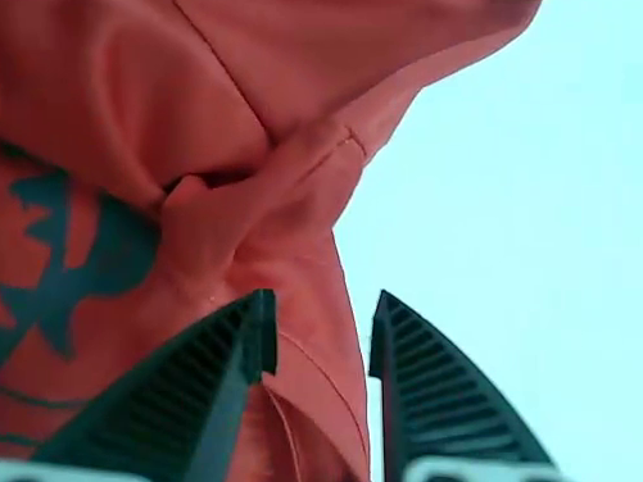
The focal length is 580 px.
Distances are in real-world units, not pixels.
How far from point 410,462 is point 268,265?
102 millimetres

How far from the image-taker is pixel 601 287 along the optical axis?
207mm

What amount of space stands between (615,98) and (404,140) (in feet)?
0.236

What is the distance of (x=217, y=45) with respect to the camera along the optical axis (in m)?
0.169

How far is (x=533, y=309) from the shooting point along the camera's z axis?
20.7cm

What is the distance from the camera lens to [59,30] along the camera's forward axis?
6.24 inches

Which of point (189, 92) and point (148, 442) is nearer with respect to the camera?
point (148, 442)

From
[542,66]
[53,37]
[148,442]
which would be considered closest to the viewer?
[148,442]

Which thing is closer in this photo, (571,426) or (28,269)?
(28,269)

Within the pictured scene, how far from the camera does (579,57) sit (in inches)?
7.59

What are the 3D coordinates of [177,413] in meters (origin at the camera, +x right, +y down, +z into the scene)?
(-0.023, 0.028, 0.093)

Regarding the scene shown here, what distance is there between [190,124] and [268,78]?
0.092ft

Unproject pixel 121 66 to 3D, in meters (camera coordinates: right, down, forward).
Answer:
(-0.057, -0.049, 0.161)

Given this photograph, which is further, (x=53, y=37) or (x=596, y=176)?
(x=596, y=176)

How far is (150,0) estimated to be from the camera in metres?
0.163

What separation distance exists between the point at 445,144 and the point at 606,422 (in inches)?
4.68

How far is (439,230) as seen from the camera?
199 mm

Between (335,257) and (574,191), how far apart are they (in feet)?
0.280

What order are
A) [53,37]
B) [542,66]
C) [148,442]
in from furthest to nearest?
[542,66] > [53,37] > [148,442]

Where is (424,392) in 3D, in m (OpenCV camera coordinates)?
(0.017, 0.025, 0.097)

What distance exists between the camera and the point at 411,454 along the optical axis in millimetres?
84

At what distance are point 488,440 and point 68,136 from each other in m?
0.136

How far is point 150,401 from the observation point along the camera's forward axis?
9.4 cm
